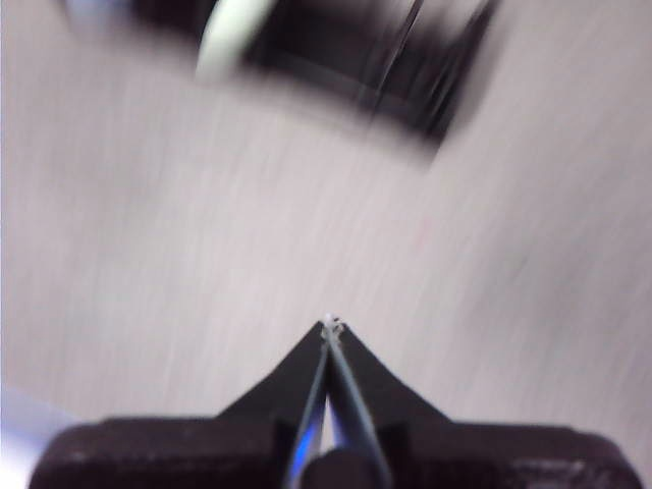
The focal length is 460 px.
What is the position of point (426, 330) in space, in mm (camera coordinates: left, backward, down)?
(-79, -391, 75)

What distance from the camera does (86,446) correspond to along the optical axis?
0.053 metres

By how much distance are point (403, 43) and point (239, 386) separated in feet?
1.175

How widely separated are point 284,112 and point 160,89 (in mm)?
125

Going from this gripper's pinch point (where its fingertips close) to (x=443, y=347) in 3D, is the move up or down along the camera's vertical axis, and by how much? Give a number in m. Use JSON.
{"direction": "down", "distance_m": 0.062}

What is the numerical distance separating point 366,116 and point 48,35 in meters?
0.335

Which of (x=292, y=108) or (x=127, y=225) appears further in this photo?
(x=292, y=108)

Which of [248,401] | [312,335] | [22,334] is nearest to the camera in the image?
[248,401]

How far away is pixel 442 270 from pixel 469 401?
0.111m

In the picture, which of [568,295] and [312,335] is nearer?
[312,335]

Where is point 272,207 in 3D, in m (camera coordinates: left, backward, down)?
(0.057, -0.422, -0.033)

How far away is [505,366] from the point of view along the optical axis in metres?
0.383

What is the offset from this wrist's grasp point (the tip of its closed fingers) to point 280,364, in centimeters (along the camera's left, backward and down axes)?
(1.2, 3.3, 0.1)

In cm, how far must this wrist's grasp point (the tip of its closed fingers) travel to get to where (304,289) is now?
26.9

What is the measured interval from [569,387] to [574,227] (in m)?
0.141

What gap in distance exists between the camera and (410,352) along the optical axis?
38.6cm

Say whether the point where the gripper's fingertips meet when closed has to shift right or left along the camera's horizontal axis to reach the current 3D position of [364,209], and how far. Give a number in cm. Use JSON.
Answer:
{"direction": "right", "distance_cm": 2.8}

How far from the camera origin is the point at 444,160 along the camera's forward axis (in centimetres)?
43.8

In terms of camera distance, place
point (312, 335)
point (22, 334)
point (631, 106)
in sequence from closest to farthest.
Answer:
point (312, 335) < point (22, 334) < point (631, 106)

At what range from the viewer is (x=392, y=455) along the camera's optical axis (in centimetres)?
6.6

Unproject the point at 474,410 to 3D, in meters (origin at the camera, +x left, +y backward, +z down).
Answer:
(-0.113, -0.372, 0.135)

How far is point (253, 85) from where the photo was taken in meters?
0.456

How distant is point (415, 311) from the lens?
396 millimetres

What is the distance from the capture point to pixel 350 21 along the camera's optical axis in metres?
0.467

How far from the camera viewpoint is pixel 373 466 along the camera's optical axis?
0.234 feet

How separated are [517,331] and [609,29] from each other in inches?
13.45

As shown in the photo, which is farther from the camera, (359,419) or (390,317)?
(390,317)
